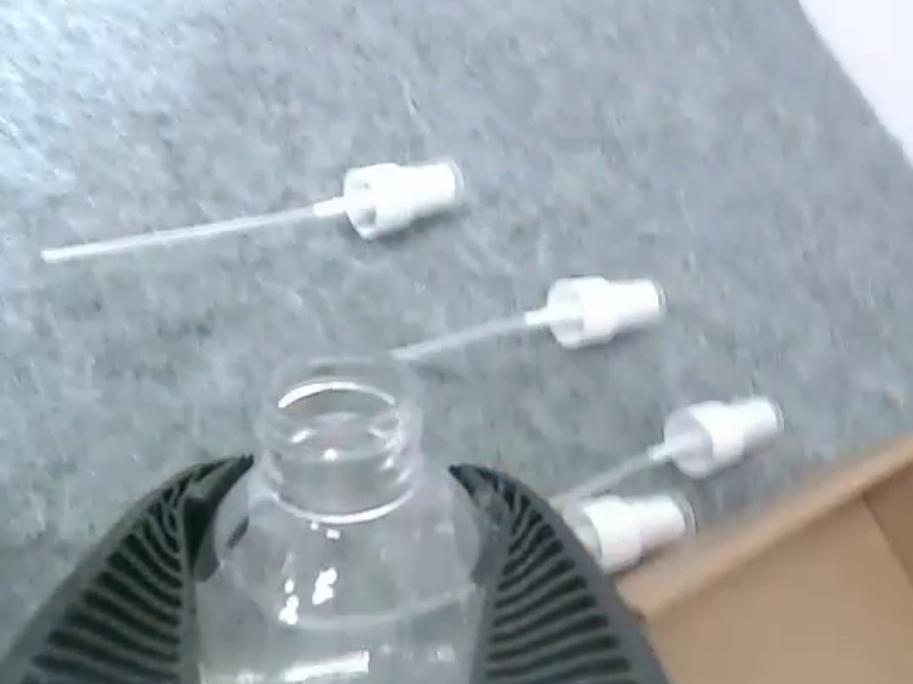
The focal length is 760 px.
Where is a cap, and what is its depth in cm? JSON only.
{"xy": [391, 196], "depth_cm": 28.4}
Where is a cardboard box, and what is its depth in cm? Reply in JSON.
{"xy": [783, 615], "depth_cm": 28.1}
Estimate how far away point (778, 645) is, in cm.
27.7
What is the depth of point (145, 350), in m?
0.241
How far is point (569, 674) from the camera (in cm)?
8.8
